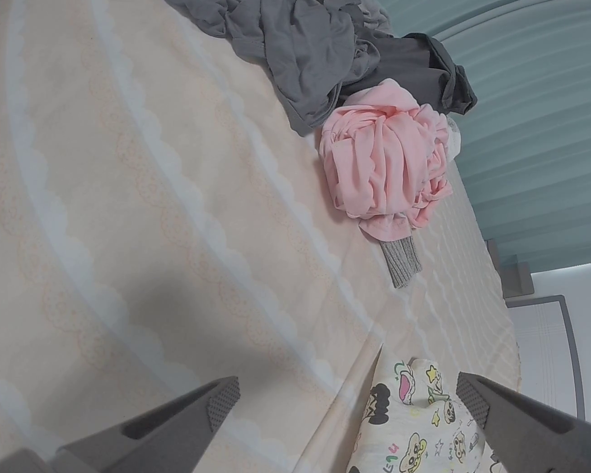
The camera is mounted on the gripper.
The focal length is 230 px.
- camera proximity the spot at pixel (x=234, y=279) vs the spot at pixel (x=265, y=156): spot at pixel (x=234, y=279)
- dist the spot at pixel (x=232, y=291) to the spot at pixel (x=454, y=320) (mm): 503
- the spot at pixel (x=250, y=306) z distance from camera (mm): 160
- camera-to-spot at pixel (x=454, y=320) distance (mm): 424
